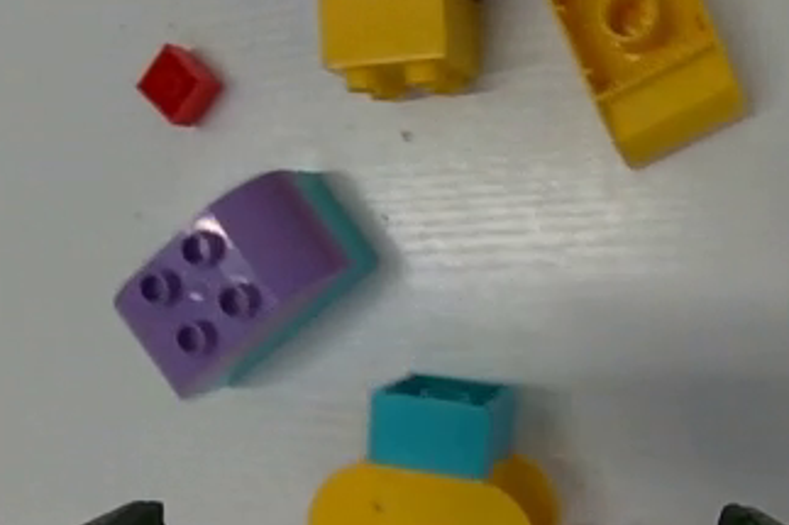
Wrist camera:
Input: In which direction, rightward or leftward from the camera, would a sideways sweep of the purple brick at (255, 257) bring it into contact with the yellow brick at (401, 35)?
Output: rightward
Input: After rotating the image a quarter turn to the right, would the purple brick at (255, 257) sit below or above the yellow brick at (401, 35)?
Output: above
Input: If a level laser beam moves downward across the image from its top, which of the purple brick at (255, 257) or the yellow brick at (401, 35) does it cross first?
Output: the yellow brick
